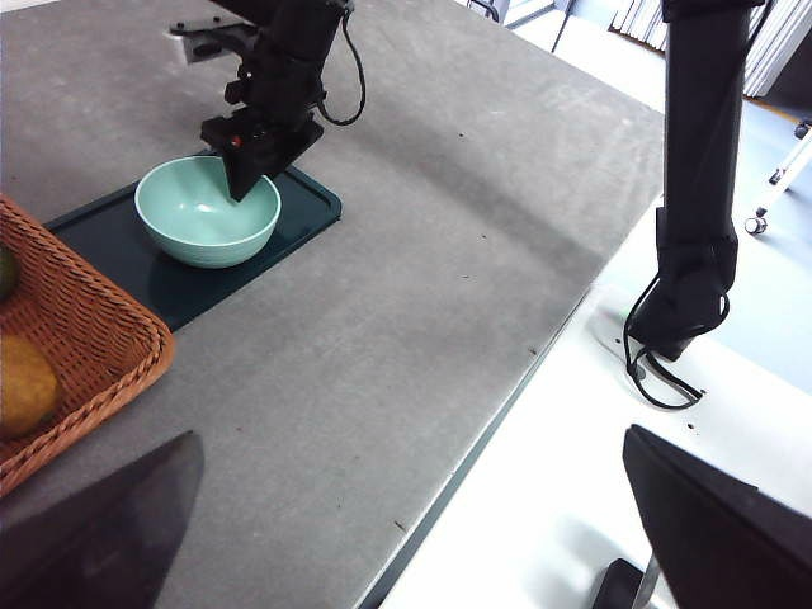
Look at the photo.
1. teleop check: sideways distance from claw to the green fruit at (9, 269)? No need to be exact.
31 centimeters to the left
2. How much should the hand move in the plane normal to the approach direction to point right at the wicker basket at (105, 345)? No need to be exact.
23 centimeters to the left, 11 centimeters down
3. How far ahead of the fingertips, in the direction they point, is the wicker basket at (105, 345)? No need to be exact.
29 centimeters
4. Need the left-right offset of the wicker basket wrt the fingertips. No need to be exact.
23 centimeters to the left
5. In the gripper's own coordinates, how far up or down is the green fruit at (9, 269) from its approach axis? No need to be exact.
6 centimeters down
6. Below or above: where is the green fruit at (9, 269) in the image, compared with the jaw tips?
above
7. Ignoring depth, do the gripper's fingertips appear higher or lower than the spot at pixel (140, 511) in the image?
higher
